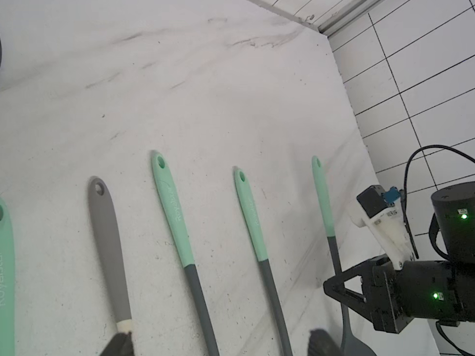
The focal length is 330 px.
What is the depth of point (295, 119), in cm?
55.6
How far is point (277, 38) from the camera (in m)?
0.60
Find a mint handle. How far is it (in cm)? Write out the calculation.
Location: (159, 165)
Opposite edges: (155, 151), (188, 264)
Apparent span = √((188 − 155)² + (264 − 151)²) = 118 px
Physical span ≈ 11.1 cm
Distance = focal length × physical span ÷ apparent span = 330 × 11.1 ÷ 118 = 31.0 cm
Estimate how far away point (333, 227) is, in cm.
48.5
